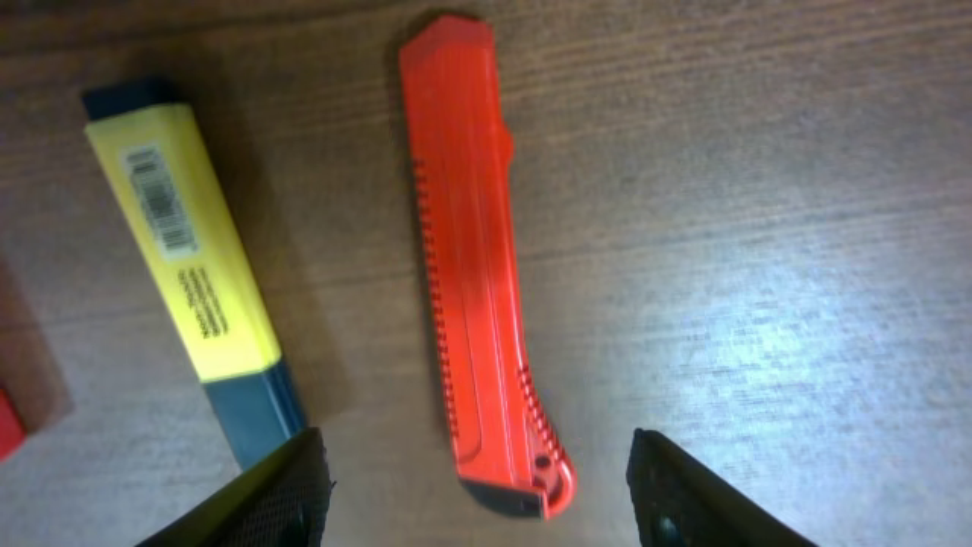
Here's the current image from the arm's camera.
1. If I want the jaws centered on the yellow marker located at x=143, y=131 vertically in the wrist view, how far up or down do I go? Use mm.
Up by 52 mm
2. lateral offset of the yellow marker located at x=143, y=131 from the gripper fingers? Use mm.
Left by 86 mm
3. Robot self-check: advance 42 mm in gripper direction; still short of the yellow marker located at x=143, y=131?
Yes
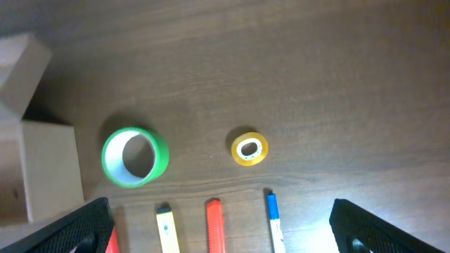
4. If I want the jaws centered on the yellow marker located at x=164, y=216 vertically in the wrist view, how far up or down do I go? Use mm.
Down by 212 mm
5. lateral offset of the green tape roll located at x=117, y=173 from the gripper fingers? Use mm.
Left by 165 mm
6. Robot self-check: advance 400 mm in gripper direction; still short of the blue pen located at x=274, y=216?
No
